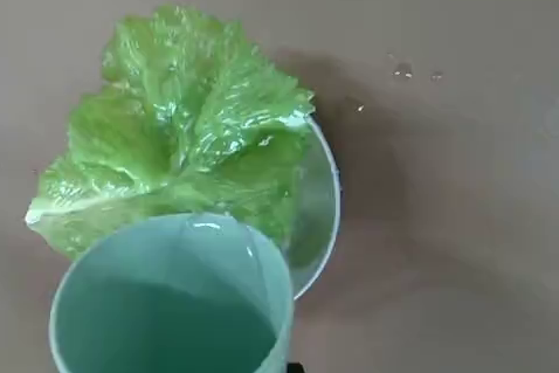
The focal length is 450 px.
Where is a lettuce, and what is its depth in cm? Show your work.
Position in the image: (194, 125)
Opposite edges: (71, 113), (294, 186)
Size in pixels = sqrt((294 - 71)^2 + (186 - 113)^2) = 235 px
Real size: about 10.9 cm
Distance = focal length * real size / size in pixels = 450 * 10.9 / 235 = 20.9 cm
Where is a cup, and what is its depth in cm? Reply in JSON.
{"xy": [171, 316], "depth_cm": 16.6}
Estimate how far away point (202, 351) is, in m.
0.173
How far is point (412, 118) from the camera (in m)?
0.212
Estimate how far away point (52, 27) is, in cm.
31.2
